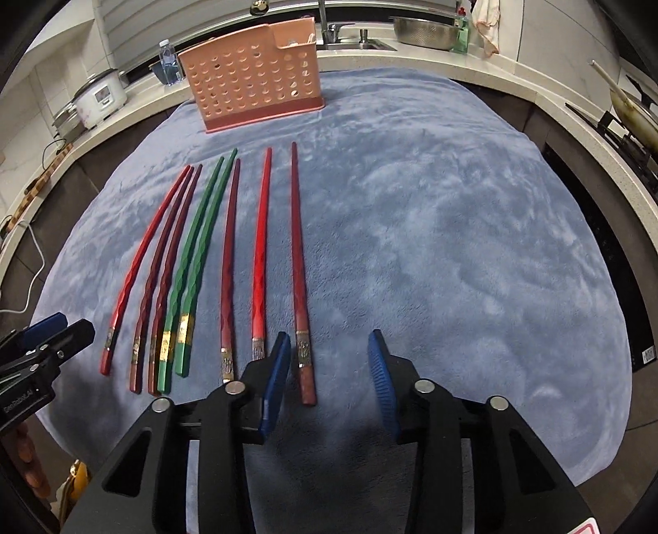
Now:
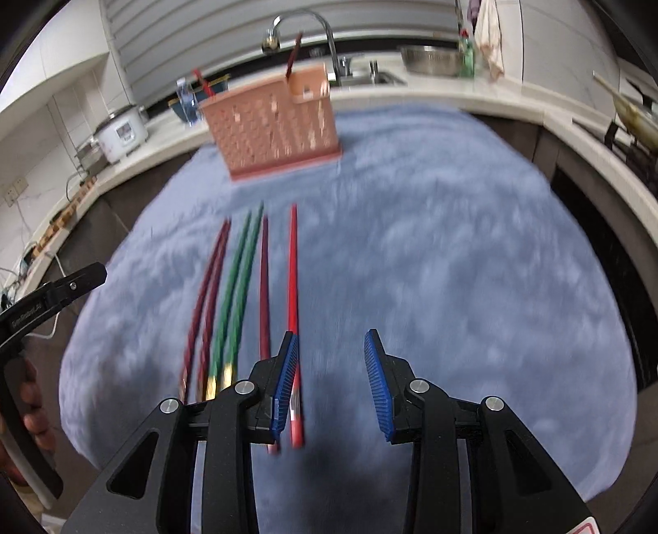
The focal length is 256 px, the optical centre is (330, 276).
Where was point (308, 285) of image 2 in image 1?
[279, 224]
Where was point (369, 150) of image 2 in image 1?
[353, 102]
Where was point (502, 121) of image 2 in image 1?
[493, 94]
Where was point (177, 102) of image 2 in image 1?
[157, 64]
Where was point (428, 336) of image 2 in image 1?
[416, 280]
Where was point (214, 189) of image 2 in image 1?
[188, 140]
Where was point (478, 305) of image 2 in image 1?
[472, 251]
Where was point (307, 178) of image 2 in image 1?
[285, 125]
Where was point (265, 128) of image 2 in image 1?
[245, 77]
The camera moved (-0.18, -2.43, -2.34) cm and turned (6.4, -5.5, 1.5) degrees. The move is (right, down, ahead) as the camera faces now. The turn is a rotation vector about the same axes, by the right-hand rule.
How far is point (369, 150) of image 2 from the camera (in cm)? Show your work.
Match in image 1: (353, 102)
Lens distortion: too large to triangulate
Estimated depth: about 34.0 cm
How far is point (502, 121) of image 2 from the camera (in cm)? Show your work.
Match in image 1: (493, 94)
Lens distortion: too large to triangulate
Estimated depth: about 45.9 cm
